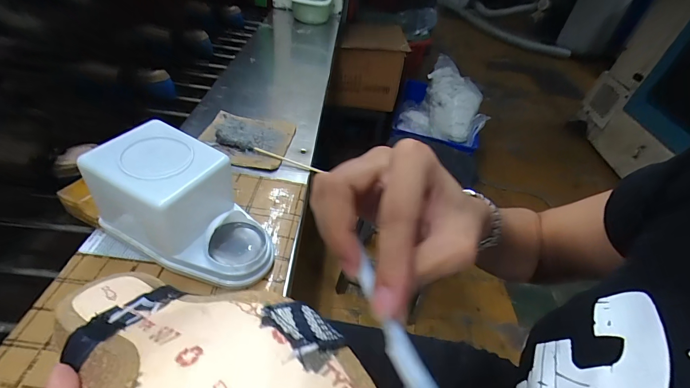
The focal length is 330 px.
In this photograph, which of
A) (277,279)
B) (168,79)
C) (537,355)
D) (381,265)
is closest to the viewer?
(381,265)

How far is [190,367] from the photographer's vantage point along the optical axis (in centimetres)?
12.4

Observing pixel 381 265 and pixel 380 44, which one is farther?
pixel 380 44

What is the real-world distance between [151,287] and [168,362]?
104mm

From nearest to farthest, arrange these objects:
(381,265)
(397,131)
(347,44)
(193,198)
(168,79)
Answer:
(381,265) < (193,198) < (168,79) < (347,44) < (397,131)

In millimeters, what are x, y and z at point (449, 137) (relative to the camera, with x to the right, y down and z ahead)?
(550, -295, 1729)

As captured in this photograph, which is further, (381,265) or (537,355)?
(537,355)

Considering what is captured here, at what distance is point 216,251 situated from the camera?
14.01 inches

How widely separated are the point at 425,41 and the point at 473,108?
0.704m

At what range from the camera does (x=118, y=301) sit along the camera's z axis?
0.202 meters

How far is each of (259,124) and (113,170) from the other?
32.8cm

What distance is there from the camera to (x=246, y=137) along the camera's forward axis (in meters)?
0.563

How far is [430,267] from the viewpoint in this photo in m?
0.164

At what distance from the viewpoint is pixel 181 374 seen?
0.398ft

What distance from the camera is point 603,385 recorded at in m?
0.176

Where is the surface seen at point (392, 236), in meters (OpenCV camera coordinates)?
(0.021, 0.019, 0.149)

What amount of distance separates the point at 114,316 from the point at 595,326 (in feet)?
0.935

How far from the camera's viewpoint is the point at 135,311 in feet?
0.614

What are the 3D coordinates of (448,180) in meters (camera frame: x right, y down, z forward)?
(0.058, -0.008, 0.184)

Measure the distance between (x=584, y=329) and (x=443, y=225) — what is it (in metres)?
0.121

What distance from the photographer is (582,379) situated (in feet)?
0.610

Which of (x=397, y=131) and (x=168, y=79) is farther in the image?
(x=397, y=131)

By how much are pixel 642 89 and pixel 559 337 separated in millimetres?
2745
